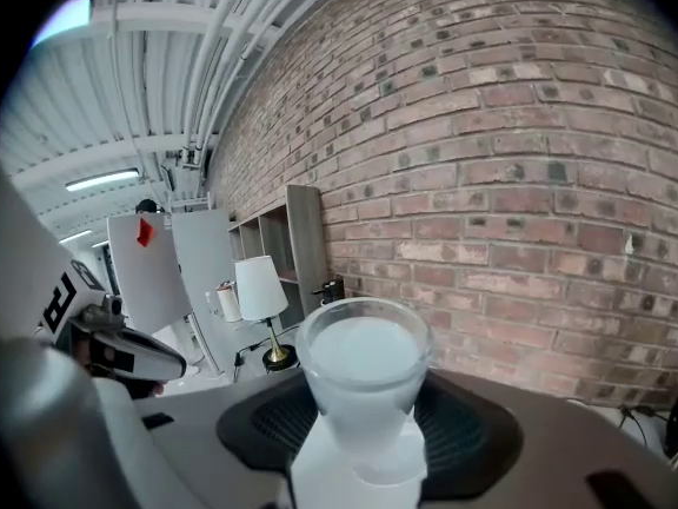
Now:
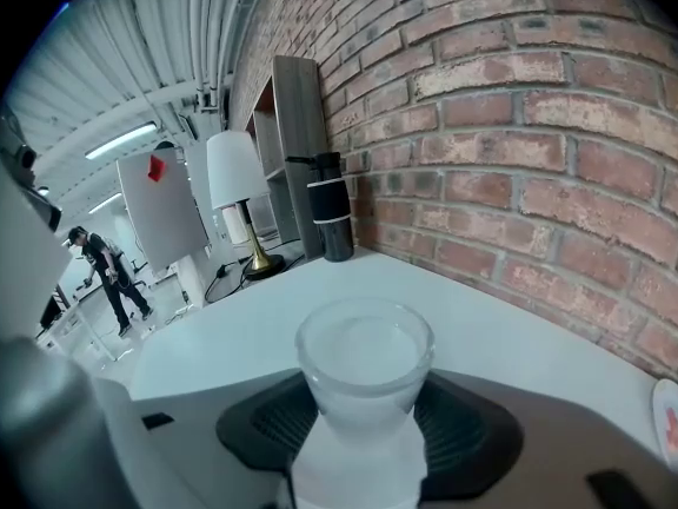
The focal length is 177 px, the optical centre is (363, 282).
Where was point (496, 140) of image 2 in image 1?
[443, 294]
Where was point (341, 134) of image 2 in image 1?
[340, 259]
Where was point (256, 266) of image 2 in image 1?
[274, 359]
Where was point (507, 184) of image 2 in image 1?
[449, 317]
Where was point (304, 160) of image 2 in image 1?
[320, 292]
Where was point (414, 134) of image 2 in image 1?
[395, 280]
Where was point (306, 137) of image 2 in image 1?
[312, 257]
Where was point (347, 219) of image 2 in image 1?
hidden
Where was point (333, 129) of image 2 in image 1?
[333, 252]
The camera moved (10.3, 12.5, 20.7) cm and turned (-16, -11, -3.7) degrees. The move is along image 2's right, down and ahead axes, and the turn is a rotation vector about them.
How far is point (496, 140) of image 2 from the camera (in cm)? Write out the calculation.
In image 1: (443, 294)
Lens distortion: too large to triangulate
Depth by eye ≈ 16.9 cm
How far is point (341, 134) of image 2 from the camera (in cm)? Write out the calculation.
In image 1: (340, 259)
Lens distortion: too large to triangulate
Depth by eye ≈ 38.3 cm
